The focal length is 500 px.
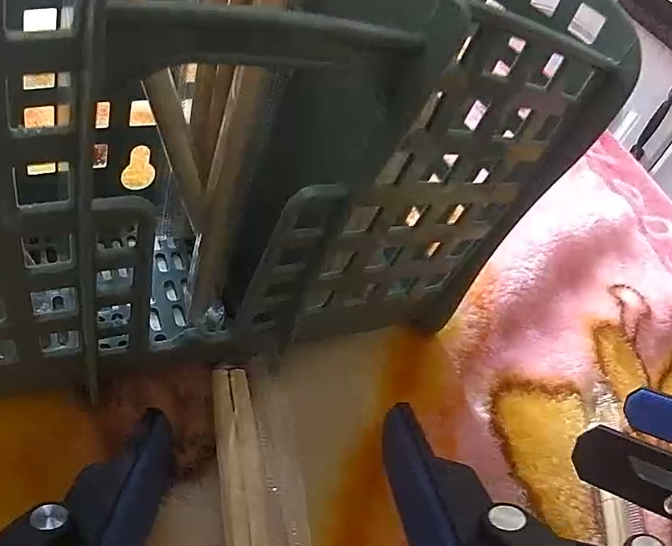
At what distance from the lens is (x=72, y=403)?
0.107 m

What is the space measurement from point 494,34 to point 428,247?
2.50 inches

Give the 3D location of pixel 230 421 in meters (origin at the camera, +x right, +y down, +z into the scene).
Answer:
(-0.025, 0.036, 0.117)

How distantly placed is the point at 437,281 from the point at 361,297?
0.088 ft

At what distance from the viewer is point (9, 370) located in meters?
0.091

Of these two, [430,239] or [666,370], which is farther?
[666,370]

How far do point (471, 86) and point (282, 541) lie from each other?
0.103 m

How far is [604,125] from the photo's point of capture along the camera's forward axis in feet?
0.351

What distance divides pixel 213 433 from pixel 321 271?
0.048 m

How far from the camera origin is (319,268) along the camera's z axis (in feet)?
0.355

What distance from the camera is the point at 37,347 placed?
0.089 meters

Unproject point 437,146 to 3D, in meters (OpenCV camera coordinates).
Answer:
(0.020, -0.024, 0.094)

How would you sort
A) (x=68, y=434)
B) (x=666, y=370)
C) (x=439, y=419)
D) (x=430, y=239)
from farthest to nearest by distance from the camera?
(x=666, y=370) > (x=439, y=419) > (x=430, y=239) > (x=68, y=434)

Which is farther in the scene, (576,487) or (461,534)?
(576,487)

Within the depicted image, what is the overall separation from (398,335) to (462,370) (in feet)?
0.083

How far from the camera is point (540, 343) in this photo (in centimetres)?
18.7

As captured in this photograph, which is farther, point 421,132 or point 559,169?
point 559,169

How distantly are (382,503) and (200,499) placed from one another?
0.155 ft

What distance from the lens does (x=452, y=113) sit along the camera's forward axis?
0.287 feet

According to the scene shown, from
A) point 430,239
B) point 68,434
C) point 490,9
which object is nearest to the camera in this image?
point 490,9

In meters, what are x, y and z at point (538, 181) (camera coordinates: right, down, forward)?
(0.053, -0.024, 0.121)

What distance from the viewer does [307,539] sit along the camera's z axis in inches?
4.22

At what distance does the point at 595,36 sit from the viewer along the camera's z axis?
0.331 feet
